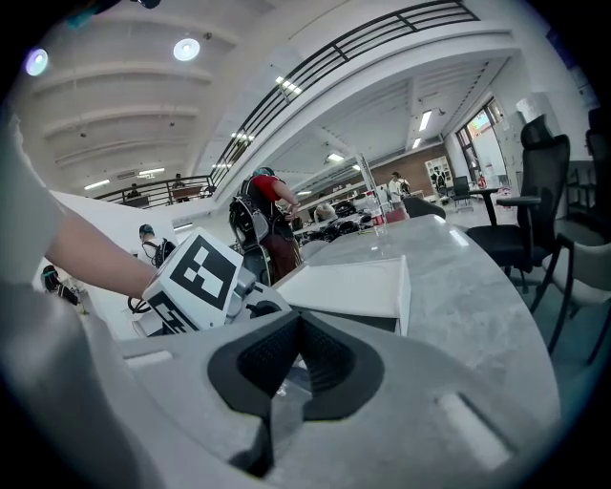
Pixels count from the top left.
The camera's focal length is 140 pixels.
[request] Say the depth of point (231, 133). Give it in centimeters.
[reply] 304
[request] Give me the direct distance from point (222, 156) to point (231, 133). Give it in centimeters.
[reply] 69
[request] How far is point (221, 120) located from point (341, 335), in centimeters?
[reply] 426
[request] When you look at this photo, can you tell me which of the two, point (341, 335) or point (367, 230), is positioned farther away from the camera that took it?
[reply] point (367, 230)
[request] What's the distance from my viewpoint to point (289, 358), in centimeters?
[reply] 8
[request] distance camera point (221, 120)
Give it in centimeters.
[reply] 251
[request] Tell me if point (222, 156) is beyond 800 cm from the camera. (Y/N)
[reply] N
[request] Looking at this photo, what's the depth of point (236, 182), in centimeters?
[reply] 329
